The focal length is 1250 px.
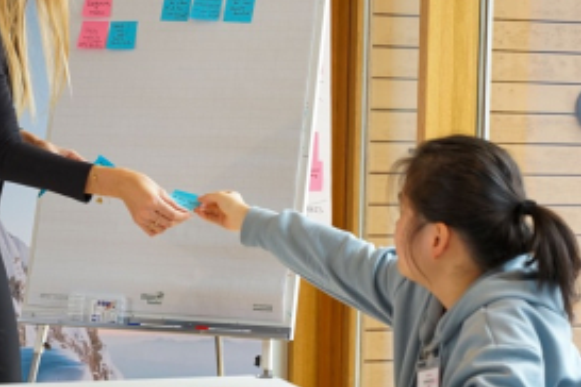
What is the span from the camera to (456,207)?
2.12m

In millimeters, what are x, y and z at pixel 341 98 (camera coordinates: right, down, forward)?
(183, -342, 4556)

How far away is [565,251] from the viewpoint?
2045 mm

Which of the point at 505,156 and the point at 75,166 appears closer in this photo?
the point at 505,156

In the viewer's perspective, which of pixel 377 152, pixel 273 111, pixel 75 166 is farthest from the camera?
pixel 377 152

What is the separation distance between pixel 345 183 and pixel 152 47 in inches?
49.8

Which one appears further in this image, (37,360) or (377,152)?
(377,152)

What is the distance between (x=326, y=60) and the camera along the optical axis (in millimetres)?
3548

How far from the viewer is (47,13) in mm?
3073

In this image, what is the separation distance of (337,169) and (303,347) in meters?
0.68

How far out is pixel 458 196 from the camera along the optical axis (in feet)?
6.96

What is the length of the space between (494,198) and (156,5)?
1.64m

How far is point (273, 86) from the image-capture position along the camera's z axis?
3.41m

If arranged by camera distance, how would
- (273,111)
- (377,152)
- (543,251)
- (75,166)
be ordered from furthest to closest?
1. (377,152)
2. (273,111)
3. (75,166)
4. (543,251)

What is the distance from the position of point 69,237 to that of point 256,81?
670 mm

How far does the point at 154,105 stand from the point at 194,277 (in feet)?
1.62

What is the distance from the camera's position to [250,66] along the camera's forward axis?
11.2ft

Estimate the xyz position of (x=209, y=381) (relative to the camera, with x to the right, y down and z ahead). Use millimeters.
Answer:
(-154, 358, 2377)

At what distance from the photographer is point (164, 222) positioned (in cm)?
276

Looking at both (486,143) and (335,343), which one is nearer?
(486,143)

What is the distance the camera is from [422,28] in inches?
152

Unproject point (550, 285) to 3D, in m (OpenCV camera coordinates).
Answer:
(0.41, 0.15, 2.04)

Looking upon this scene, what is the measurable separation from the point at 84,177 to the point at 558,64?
58.3 inches
